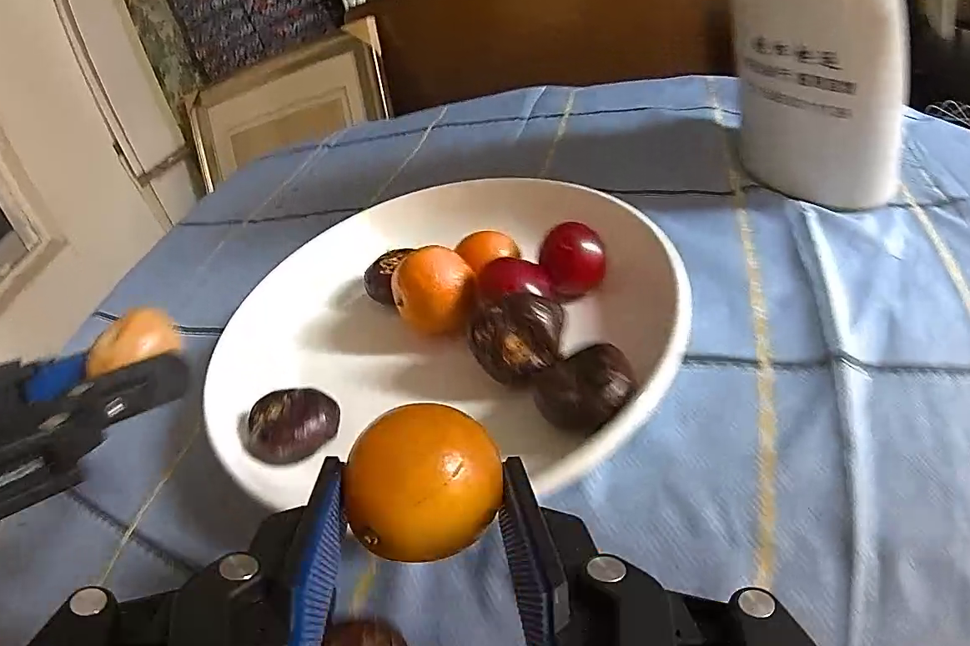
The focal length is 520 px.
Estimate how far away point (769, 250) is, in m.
0.26
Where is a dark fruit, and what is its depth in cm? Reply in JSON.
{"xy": [585, 389], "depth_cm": 19.1}
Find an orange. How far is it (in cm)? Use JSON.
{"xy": [423, 483], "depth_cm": 10.8}
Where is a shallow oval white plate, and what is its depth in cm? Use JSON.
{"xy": [307, 328], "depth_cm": 32.5}
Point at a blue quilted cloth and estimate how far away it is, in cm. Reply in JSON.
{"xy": [776, 479], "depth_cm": 16.7}
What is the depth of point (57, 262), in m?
1.08
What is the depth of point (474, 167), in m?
0.45
